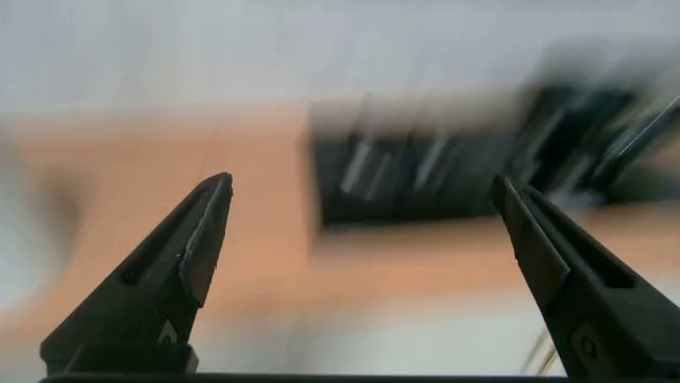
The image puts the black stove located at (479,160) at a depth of five hundred ninety-nine millimetres.
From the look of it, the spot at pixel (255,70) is eight hundred thirty-seven millimetres from the camera.
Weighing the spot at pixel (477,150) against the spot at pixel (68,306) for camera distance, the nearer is the spot at pixel (68,306).
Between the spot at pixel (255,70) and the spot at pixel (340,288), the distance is six hundred twenty-seven millimetres.
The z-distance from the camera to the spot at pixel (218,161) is six hundred twenty-one millimetres.
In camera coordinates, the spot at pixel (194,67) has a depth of eight hundred nine millimetres.
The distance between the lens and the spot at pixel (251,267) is four hundred nineteen millimetres.
